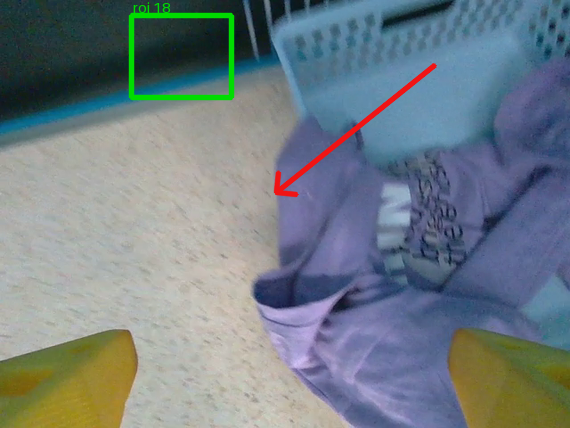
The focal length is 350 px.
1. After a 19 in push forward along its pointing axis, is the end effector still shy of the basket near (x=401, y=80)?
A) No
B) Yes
A)
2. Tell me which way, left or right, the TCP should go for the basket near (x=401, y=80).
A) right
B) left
A)
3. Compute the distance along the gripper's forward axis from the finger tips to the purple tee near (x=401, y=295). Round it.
4 in.
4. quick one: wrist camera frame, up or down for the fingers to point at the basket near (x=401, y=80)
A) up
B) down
A)
